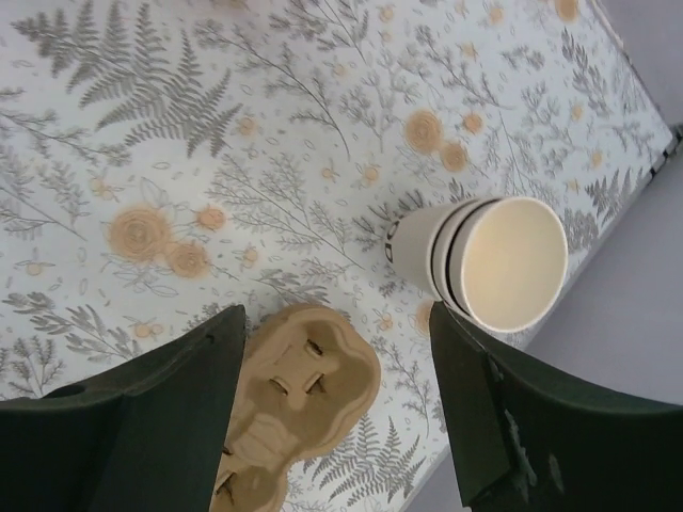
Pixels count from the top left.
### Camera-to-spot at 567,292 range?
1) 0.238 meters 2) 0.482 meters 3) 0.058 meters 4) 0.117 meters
2)

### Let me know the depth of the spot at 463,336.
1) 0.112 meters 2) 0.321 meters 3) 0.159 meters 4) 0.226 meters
1)

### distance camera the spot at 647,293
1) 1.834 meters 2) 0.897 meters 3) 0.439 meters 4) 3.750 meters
3)

